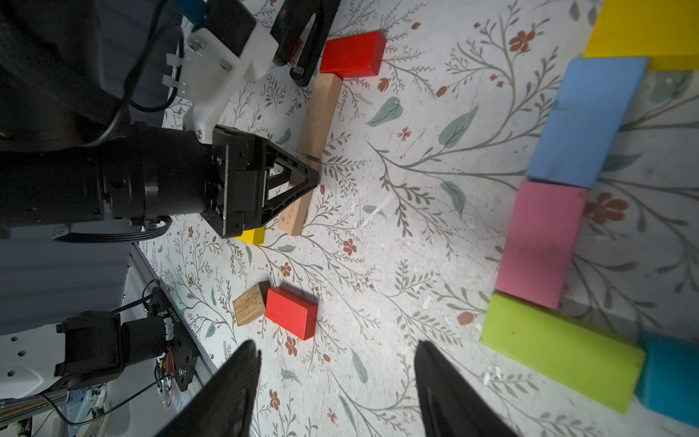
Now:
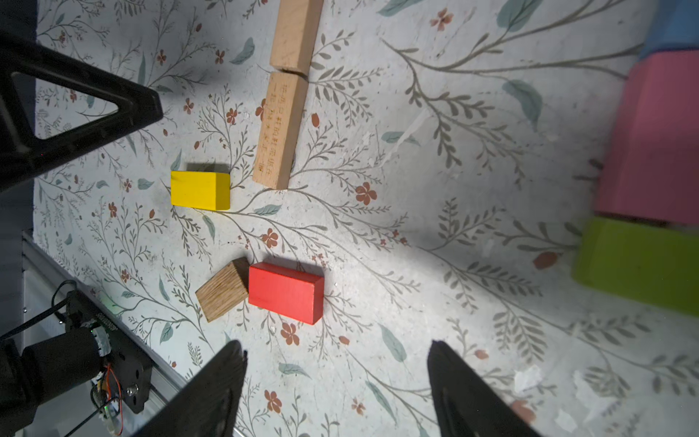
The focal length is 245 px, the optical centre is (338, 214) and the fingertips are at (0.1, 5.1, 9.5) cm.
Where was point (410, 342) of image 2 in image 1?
[371, 368]
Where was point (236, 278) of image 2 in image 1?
[259, 295]
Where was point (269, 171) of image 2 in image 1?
[288, 222]
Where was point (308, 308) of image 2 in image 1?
[303, 327]
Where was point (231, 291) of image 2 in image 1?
[255, 305]
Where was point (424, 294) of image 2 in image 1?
[383, 330]
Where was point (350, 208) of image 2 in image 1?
[339, 256]
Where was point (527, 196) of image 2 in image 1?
[454, 267]
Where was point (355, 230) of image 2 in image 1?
[341, 273]
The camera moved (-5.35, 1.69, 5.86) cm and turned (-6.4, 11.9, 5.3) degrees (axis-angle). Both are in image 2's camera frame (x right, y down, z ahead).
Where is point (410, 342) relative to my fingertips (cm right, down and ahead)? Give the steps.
Match in image 1: (371, 368)
Lens distortion: small
With the camera's turn undone = (371, 368) rotated by (6.4, -11.9, -5.3) degrees = (331, 330)
Parallax in x = 331 − 410 = -79 px
Pixels from centre = 331 − 338 = -7 px
Depth = (focal length × move right − pixels from centre × move ahead) / parallax = (245 × (-5.35) − (-7) × 5.86) / (-79) = (-1310.75 − (-41.02)) / (-79) = -1269.73 / (-79) = 16.1 cm
Right of the camera ≈ 4.7 cm
Down from the camera ≈ 7.9 cm
Offset = (right, down, depth) − fingertips = (4.7, 7.9, 16.1) − (0.1, 5.1, 9.5) = (4.6, 2.8, 6.6) cm
Between the fingers? no
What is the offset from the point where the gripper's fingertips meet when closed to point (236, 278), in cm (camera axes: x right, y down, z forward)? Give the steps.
Match in image 1: (259, 295)
Lens distortion: small
With the camera's turn undone = (259, 295) rotated by (6.4, -11.9, -5.3) degrees = (209, 281)
Parallax in x = 209 − 236 = -27 px
Pixels from centre = 209 − 338 = -129 px
Depth = (focal length × move right − pixels from centre × move ahead) / parallax = (245 × (-5.35) − (-129) × 5.86) / (-27) = (-1310.75 − (-755.94)) / (-27) = -554.81 / (-27) = 20.5 cm
Right of the camera ≈ -8.5 cm
Down from the camera ≈ 5.0 cm
Offset = (right, down, depth) − fingertips = (-8.5, 5.0, 20.5) − (0.1, 5.1, 9.5) = (-8.6, -0.1, 11.0) cm
Between the fingers? no
